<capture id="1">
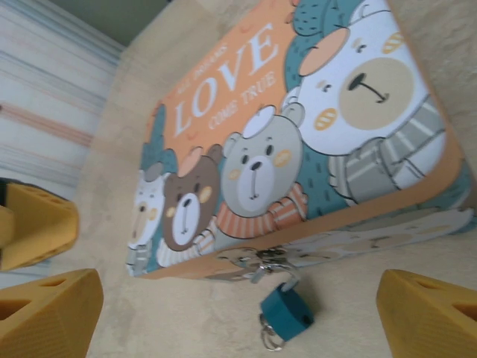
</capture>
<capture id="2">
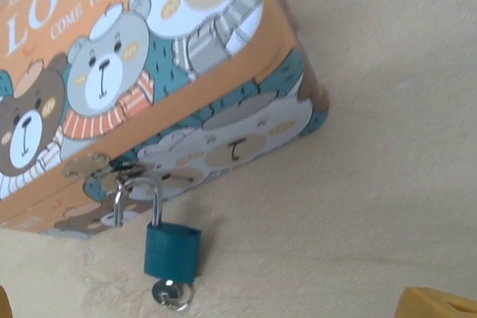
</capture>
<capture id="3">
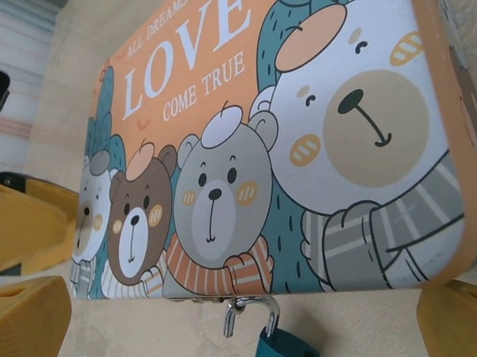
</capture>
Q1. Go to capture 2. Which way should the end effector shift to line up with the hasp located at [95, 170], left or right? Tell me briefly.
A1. Left, judging by the image.

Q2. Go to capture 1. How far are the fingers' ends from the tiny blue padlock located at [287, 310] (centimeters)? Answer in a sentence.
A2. I estimate 6.7 centimetres.

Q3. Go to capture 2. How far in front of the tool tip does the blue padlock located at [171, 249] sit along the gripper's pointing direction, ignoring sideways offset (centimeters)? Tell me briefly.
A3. 6.8 centimetres forward.

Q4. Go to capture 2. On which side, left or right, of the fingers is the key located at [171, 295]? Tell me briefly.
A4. Should be left.

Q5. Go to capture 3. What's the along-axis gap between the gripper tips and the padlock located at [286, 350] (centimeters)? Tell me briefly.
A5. About 2.3 centimetres along the axis.

